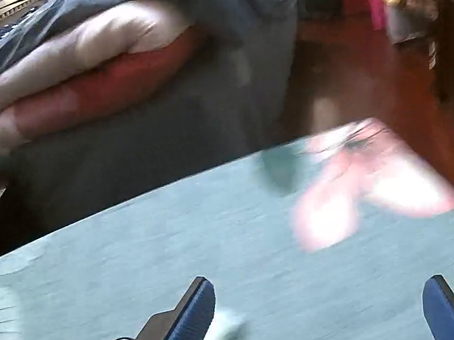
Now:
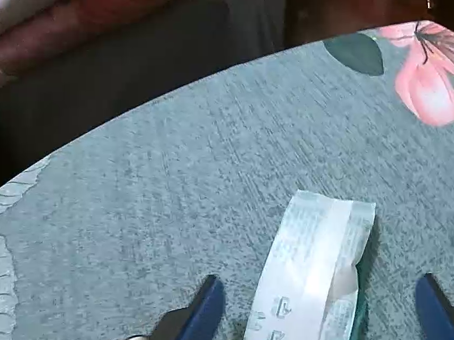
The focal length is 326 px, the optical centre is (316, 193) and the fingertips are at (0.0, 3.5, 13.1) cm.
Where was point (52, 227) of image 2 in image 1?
[49, 293]
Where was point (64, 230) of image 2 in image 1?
[56, 297]
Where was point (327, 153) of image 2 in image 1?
[228, 269]
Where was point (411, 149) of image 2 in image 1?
[292, 268]
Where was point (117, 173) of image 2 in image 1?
[94, 263]
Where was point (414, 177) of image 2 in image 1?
[284, 294]
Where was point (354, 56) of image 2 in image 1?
[278, 172]
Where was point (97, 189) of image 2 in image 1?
[80, 272]
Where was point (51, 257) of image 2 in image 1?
[48, 314]
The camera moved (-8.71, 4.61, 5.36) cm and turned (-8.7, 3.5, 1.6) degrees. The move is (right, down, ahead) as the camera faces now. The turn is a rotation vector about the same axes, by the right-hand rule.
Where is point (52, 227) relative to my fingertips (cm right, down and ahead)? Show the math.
In image 1: (49, 293)
Lens distortion: too large to triangulate
Depth ≈ 16.1 cm
Right of the camera ≈ -17.4 cm
Down from the camera ≈ 2.2 cm
Offset = (right, down, depth) − fingertips = (-17.4, 2.2, 16.1) − (0.0, 3.5, 13.1) = (-17.4, -1.3, 3.0) cm
Between the fingers? no
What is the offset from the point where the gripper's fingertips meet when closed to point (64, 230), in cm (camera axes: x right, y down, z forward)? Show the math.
In image 1: (56, 297)
Lens distortion: too large to triangulate
Depth ≈ 15.9 cm
Right of the camera ≈ -16.0 cm
Down from the camera ≈ 2.3 cm
Offset = (right, down, depth) − fingertips = (-16.0, 2.3, 15.9) − (0.0, 3.5, 13.1) = (-16.0, -1.2, 2.8) cm
Between the fingers? no
